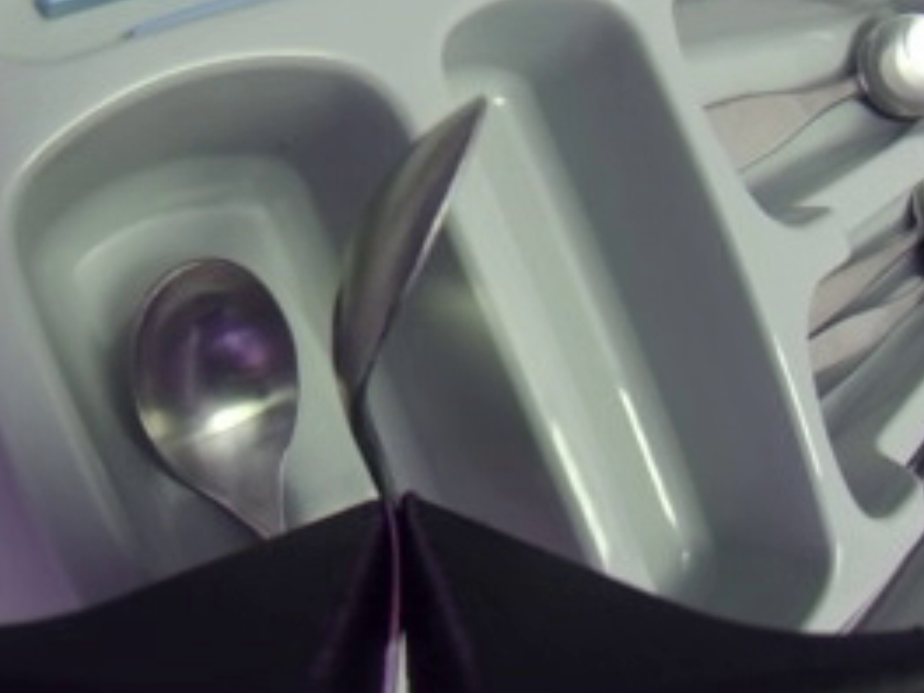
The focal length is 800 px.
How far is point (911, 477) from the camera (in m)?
0.151
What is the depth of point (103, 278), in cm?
12.5
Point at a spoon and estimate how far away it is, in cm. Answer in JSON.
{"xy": [215, 348], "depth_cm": 11.2}
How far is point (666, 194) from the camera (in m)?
0.138
